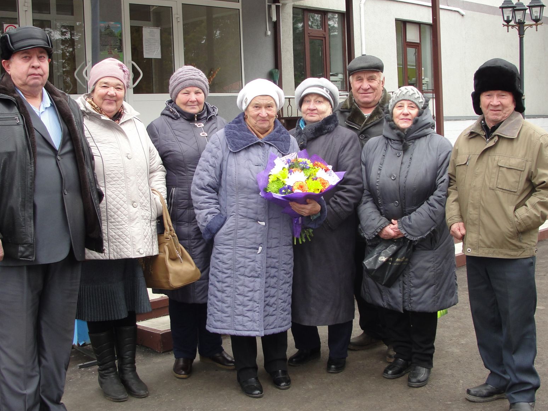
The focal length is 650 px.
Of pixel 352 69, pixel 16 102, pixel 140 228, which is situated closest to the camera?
pixel 16 102

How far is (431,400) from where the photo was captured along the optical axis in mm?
3977

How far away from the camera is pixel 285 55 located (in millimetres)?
13042

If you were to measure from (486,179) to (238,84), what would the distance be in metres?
9.21

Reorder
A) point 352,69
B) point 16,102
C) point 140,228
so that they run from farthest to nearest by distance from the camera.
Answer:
point 352,69, point 140,228, point 16,102

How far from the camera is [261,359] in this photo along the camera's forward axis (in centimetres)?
477

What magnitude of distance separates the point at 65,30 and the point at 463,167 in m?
8.03

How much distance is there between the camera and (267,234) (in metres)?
4.06

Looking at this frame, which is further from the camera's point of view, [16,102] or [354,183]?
[354,183]

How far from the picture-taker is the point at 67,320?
3595mm

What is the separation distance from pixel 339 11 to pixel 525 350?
11.7 meters

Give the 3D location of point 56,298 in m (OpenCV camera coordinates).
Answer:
(-1.19, 0.51, 3.53)

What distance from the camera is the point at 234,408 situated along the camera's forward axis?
3.90 meters

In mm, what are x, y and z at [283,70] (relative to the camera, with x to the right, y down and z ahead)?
(191, -2716, 13045)

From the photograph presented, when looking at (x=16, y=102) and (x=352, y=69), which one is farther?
(x=352, y=69)

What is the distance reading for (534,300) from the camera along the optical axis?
371 cm

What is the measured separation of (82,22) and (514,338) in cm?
868

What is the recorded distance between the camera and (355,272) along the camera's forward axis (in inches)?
181

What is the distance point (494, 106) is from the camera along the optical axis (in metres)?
3.69

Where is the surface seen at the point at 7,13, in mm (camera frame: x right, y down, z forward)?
(-3912, -2819, 9427)

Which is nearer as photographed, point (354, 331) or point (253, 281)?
point (253, 281)

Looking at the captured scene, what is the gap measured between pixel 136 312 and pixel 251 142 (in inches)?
51.0

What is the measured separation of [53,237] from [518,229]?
2484 mm
